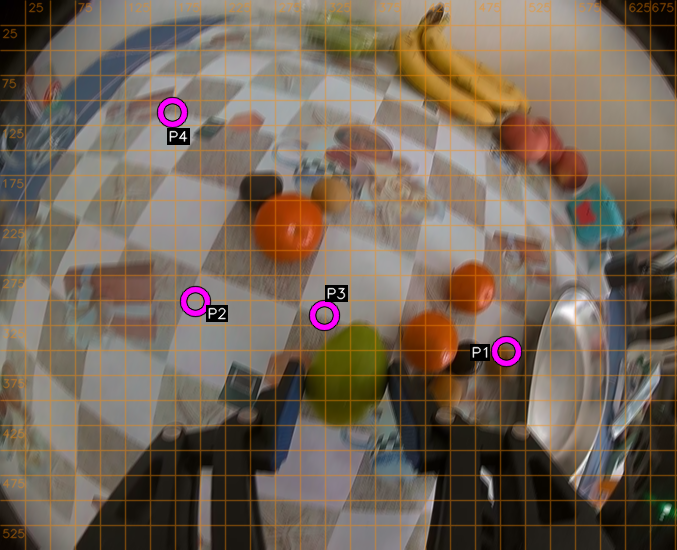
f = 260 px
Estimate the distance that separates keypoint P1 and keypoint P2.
The distance is about 21.9 centimetres.

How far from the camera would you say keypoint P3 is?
About 15.8 centimetres from the camera.

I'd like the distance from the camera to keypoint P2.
Keypoint P2 sits about 13.9 centimetres away.

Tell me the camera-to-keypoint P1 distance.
Roughly 16.7 centimetres.

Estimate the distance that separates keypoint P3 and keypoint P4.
Estimated: 23.6 centimetres.

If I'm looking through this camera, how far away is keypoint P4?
I'd say 15.6 centimetres.

